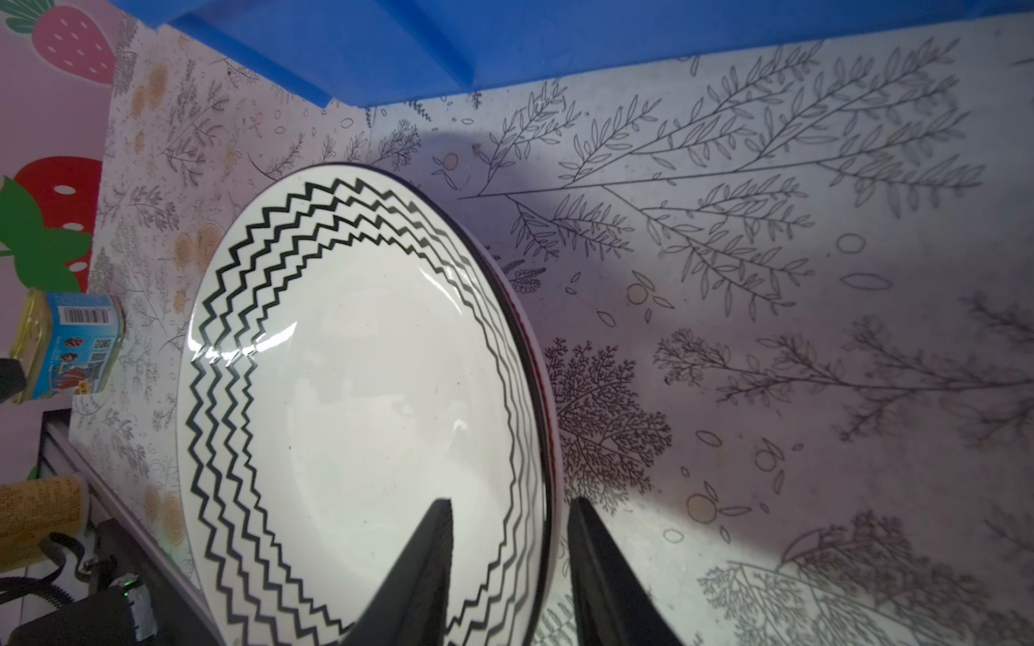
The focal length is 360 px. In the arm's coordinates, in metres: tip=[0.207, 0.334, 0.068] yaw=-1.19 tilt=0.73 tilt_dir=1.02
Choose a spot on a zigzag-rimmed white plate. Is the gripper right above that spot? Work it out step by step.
Zigzag-rimmed white plate: at (368, 400)
Going straight down, the gripper lands at: (528, 502)
Offset right in the image ≈ -0.097 m
Offset up in the image ≈ 0.019 m
Image right, in the arm's axes = (cos(yaw), sin(yaw)) = (cos(-1.19), sin(-1.19)) = (0.372, -0.928)
Image up, in the arm's axes = (-sin(yaw), cos(yaw)) = (0.928, 0.372)
Move = offset right × image right + offset up × image up = -0.097 × (0.372, -0.928) + 0.019 × (0.928, 0.372) = (-0.018, 0.097) m
Target = tip + move = (0.207, 0.334) + (-0.018, 0.097) = (0.189, 0.431) m
Distance to move = √((-0.018)² + 0.097²) = 0.099 m
Lined up (within 0.02 m)? 0.099 ≥ 0.02, so no
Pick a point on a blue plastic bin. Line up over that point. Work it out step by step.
Blue plastic bin: at (371, 52)
Going straight down, the gripper lands at: (528, 502)
Offset right in the image ≈ -0.067 m
Offset up in the image ≈ 0.156 m
Image right, in the arm's axes = (cos(yaw), sin(yaw)) = (cos(-1.19), sin(-1.19)) = (0.372, -0.928)
Image up, in the arm's axes = (-sin(yaw), cos(yaw)) = (0.928, 0.372)
Move = offset right × image right + offset up × image up = -0.067 × (0.372, -0.928) + 0.156 × (0.928, 0.372) = (0.120, 0.120) m
Target = tip + move = (0.207, 0.334) + (0.120, 0.120) = (0.327, 0.454) m
Distance to move = √(0.120² + 0.120²) = 0.170 m
Lined up to begin with (within 0.02 m)? 0.170 ≥ 0.02, so no
